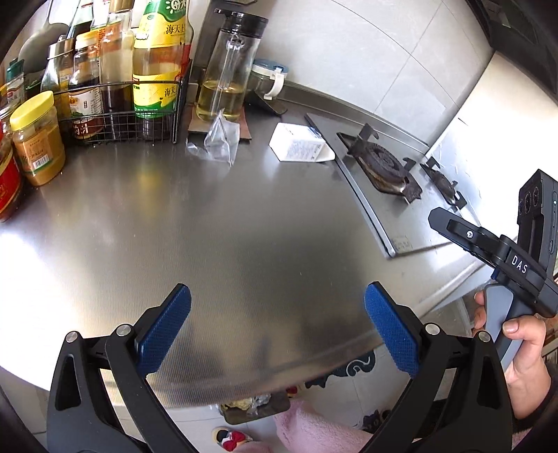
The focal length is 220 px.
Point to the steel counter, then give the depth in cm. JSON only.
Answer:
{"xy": [209, 226], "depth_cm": 21.0}

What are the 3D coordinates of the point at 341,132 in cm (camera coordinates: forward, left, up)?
(47.8, -15.1, 22.6)

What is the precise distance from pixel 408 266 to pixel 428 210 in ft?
0.764

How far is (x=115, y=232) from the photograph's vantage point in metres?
0.165

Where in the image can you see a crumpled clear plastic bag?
(218, 141)

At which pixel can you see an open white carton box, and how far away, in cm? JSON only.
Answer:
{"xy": [301, 146], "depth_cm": 31.3}

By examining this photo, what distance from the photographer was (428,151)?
829mm

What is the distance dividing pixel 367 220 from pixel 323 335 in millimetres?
196

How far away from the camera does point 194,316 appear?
15.4cm

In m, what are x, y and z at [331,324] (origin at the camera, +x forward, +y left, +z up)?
(0.191, -0.051, -0.099)

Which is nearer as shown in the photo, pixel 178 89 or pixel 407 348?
pixel 407 348

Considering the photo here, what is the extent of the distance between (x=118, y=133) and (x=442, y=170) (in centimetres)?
114.5

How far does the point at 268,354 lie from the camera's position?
156mm

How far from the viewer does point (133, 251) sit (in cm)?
16.4

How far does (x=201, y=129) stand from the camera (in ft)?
0.955

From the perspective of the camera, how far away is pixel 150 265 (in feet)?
0.537

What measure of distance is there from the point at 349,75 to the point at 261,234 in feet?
1.888

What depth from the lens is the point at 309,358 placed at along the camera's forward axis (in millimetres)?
164

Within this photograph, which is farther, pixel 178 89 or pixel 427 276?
pixel 427 276

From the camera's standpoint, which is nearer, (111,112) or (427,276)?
(111,112)

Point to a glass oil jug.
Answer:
(226, 76)
